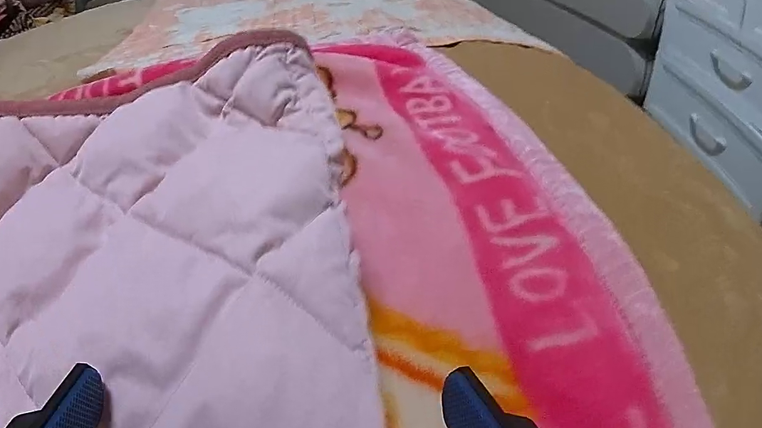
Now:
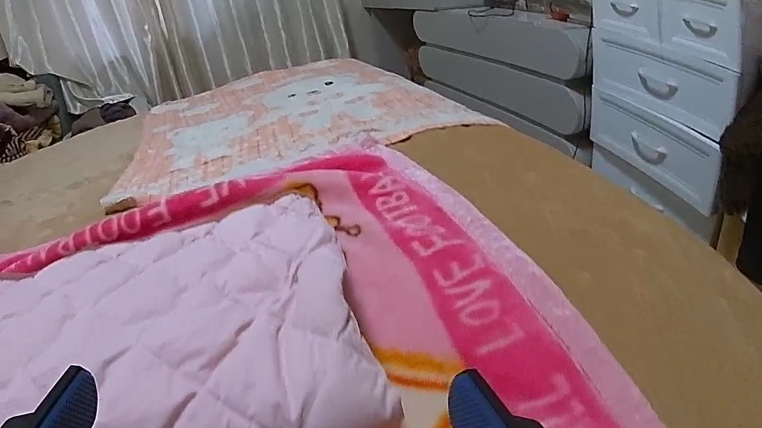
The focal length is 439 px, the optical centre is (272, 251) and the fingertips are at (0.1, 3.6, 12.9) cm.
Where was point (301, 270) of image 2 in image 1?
[291, 168]
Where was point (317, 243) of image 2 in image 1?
[319, 136]
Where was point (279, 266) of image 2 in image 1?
[262, 157]
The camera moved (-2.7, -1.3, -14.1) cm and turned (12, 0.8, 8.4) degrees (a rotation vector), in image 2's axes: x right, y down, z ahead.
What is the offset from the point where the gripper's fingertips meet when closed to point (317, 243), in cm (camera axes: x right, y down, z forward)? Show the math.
Match in image 1: (319, 136)
Lens distortion: too large to triangulate
Depth by eye ≈ 37.9 cm
Right of the camera = (x - centre x) * depth / focal length = (317 - 272) * 37.9 / 439 = 3.9 cm
Down from the camera = (y - centre y) * depth / focal length = (243 - 251) * 37.9 / 439 = -0.7 cm
From the fingertips = (right, down, depth) - fingertips = (3.9, -0.7, 37.9) - (0.1, 3.6, 12.9) = (3.8, -4.3, 25.0) cm
Is that point where the fingertips would close? no
